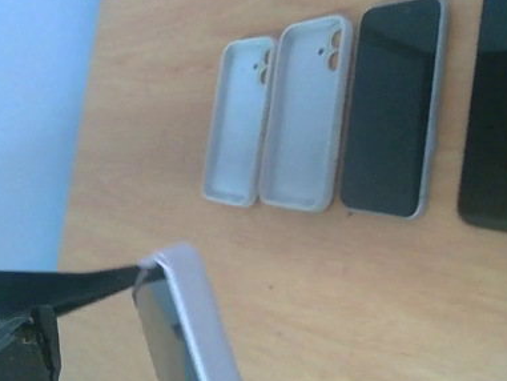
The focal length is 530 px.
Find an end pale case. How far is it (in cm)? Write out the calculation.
Position in the image: (237, 120)
Edges: (227, 204), (248, 39)
Size in the image = √((248 - 227)² + (204 - 39)²) = 166 px
Real size ≈ 15.5 cm
Distance from the camera = focal length · real size / size in the image = 530 · 15.5 / 166 = 49.5 cm
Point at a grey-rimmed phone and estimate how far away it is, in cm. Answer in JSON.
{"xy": [393, 105], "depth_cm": 35.2}
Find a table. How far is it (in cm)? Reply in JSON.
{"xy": [425, 349], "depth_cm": 31.7}
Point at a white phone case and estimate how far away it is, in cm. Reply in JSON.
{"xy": [214, 369], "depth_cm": 17.6}
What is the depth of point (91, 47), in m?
0.853
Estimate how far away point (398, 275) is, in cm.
33.8
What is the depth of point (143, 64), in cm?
65.5
